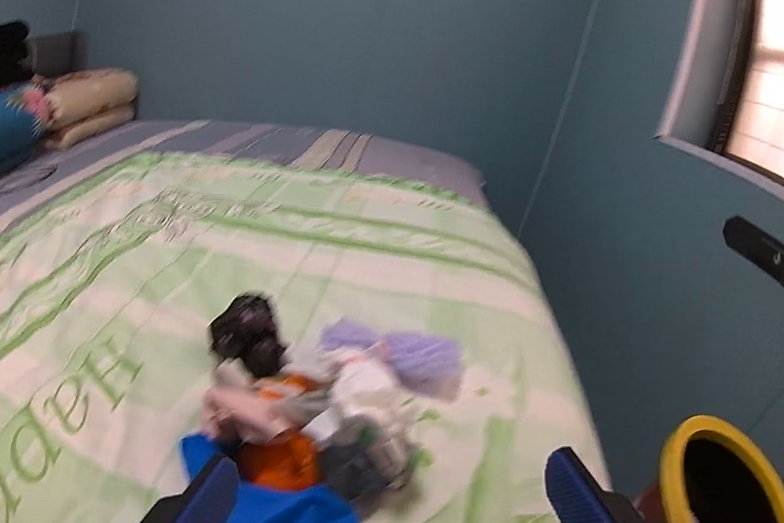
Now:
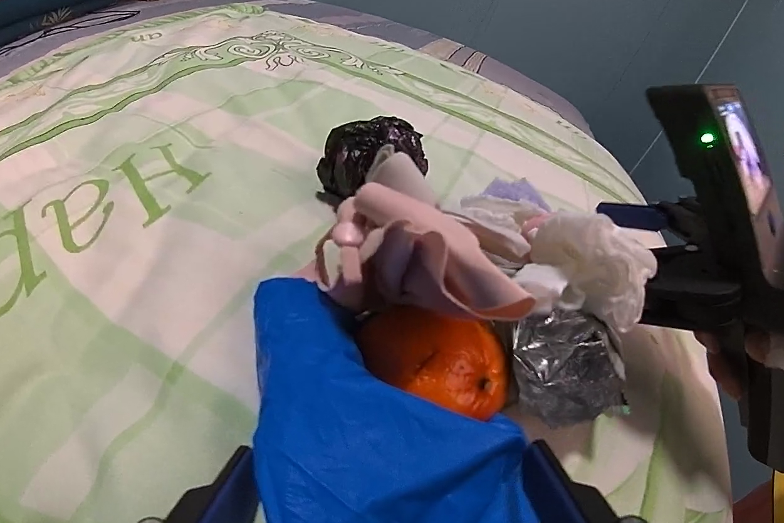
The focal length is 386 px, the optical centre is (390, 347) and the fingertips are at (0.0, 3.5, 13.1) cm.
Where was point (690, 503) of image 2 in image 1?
[522, 510]
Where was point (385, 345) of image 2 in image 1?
[248, 460]
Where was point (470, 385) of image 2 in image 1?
[290, 473]
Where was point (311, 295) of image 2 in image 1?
[206, 442]
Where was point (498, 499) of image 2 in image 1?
out of view
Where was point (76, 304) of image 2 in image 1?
[86, 465]
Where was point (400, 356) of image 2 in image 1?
[253, 465]
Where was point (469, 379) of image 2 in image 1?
[289, 469]
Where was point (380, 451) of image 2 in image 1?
[242, 513]
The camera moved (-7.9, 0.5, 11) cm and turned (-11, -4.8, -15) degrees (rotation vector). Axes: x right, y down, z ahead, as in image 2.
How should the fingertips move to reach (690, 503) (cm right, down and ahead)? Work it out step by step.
Match in image 1: (522, 510)
Lens distortion: too large to triangulate
Depth by eye: about 15.7 cm
Right of the camera: about 17.2 cm
Down from the camera: about 8.9 cm
Offset = (right, down, depth) - fingertips = (17.2, 8.9, 15.7) - (0.0, 3.5, 13.1) = (17.2, 5.4, 2.6) cm
If I closed now, would that point be between the fingertips? no
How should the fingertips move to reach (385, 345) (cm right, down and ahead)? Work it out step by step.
Match in image 1: (248, 460)
Lens distortion: too large to triangulate
Depth by eye: about 12.6 cm
Right of the camera = (x - centre x) * depth / focal length = (385 - 390) * 12.6 / 386 = -0.2 cm
Down from the camera = (y - centre y) * depth / focal length = (345 - 347) * 12.6 / 386 = -0.1 cm
Offset = (right, down, depth) - fingertips = (-0.2, -0.1, 12.6) - (0.0, 3.5, 13.1) = (-0.2, -3.6, -0.5) cm
If I closed now, would that point be between the fingertips? no
